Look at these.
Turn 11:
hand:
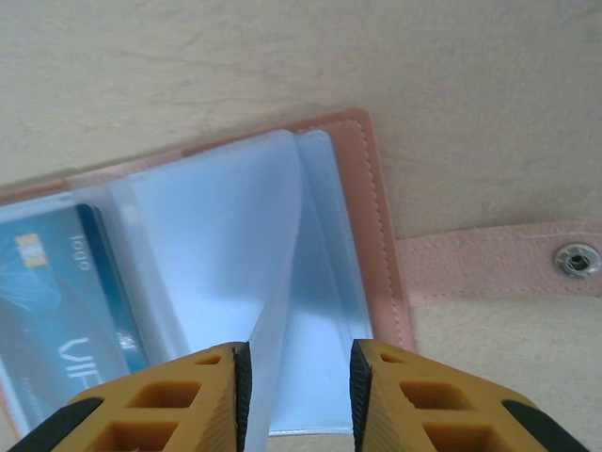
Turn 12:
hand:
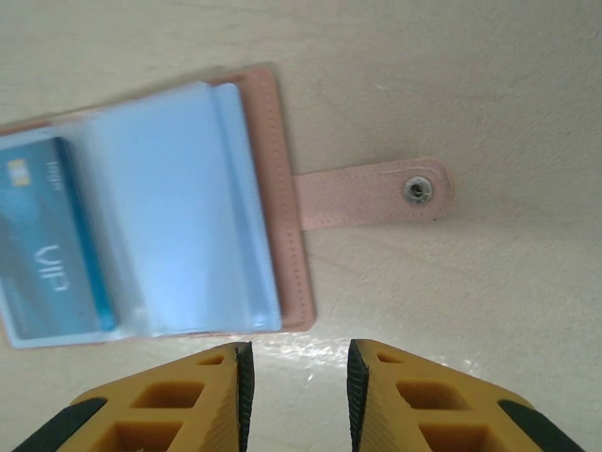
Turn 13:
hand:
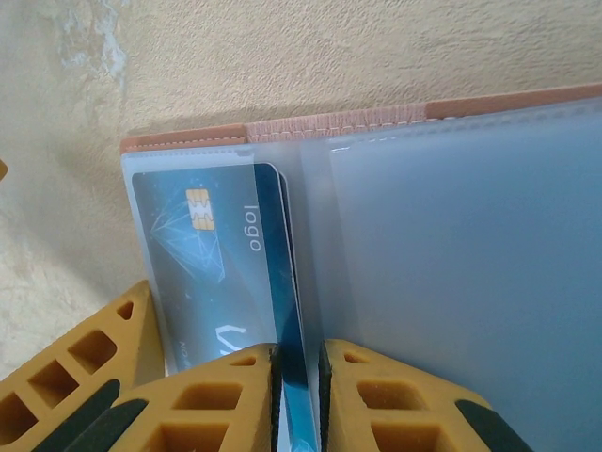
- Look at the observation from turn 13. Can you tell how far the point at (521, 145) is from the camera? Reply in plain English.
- The distance from the camera to the point at (521, 145) is 63 millimetres.
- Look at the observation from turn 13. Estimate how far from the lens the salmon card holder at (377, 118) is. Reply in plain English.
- The camera is separated from the salmon card holder at (377, 118) by 77 millimetres.
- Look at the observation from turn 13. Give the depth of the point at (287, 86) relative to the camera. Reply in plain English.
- The distance between the lens and the point at (287, 86) is 87 millimetres.
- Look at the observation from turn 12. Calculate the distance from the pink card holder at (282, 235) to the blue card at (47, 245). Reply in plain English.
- The pink card holder at (282, 235) and the blue card at (47, 245) are 106 millimetres apart.
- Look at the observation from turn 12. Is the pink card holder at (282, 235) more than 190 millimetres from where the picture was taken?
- no
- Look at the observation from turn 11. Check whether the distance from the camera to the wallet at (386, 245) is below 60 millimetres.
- no
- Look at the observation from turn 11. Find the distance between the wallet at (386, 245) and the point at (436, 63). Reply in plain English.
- A straight line from the wallet at (386, 245) to the point at (436, 63) would be 54 millimetres long.
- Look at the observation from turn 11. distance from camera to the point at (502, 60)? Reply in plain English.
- The point at (502, 60) has a depth from the camera of 100 millimetres.
